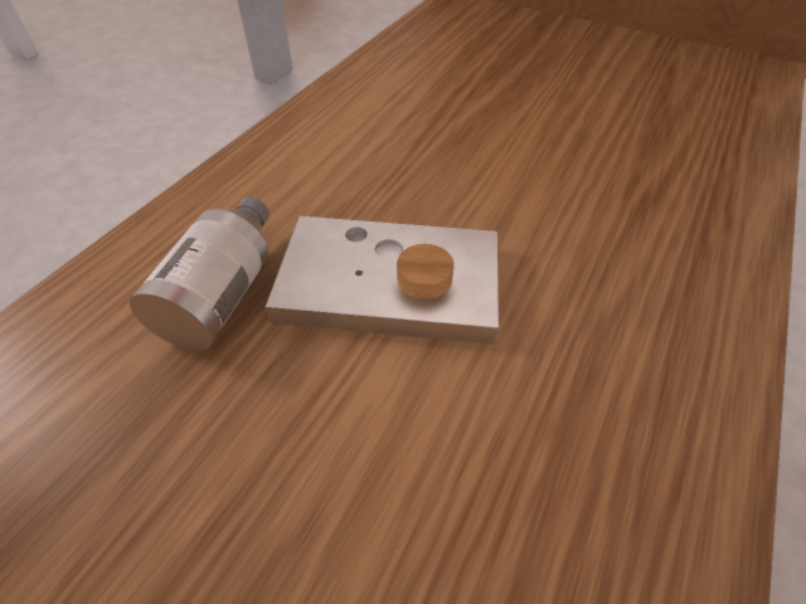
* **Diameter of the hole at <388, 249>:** 0.027 m
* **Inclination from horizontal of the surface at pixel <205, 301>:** 56°
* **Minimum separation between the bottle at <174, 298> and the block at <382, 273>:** 0.015 m
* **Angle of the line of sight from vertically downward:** 40°
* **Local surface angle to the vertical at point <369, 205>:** 90°
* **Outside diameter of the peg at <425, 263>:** 0.050 m
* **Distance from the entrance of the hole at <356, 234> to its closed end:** 0.009 m
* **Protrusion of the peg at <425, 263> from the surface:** 0.019 m
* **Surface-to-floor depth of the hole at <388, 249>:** 0.006 m
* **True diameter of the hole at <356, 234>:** 0.021 m
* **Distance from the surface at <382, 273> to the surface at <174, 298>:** 0.173 m
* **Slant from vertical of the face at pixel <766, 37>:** 0°
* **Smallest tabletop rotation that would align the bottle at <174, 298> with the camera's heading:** 16°
